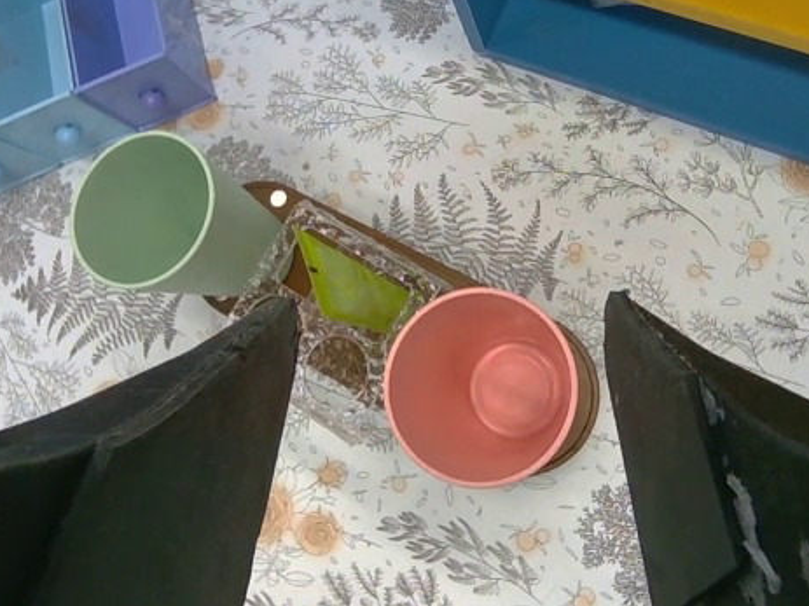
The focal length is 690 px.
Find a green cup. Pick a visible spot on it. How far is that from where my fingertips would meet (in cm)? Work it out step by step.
Where the fingertips would meet: pixel (450, 312), depth ≈ 14.9 cm
Green cup: pixel (163, 224), depth ≈ 43.7 cm
Ahead = object depth − fingertip depth = 43.7 − 14.9 = 28.8 cm
Right of the fingertips ≈ -18.6 cm
Down from the fingertips ≈ -1.9 cm
Straight-line distance = √(ahead² + right² + down²) = √(28.8² + (-18.6)² + (-1.9)²) = 34.3 cm
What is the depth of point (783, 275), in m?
0.435
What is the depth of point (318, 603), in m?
0.444
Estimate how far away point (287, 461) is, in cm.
47.2
